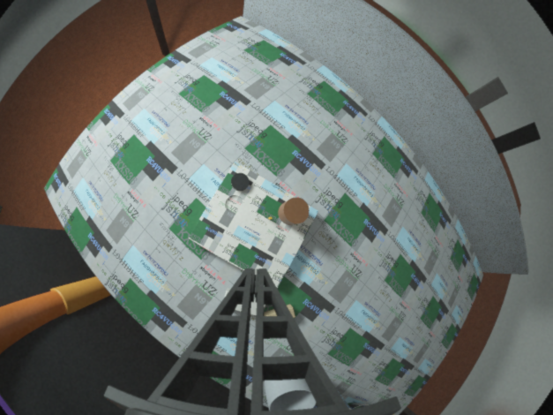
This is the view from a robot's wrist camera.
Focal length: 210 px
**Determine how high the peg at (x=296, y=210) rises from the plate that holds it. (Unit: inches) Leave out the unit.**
1.9

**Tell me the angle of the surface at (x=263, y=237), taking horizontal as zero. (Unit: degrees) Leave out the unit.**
0

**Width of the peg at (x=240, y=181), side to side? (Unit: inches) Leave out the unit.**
1.4

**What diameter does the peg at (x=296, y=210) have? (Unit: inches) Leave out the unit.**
1.9

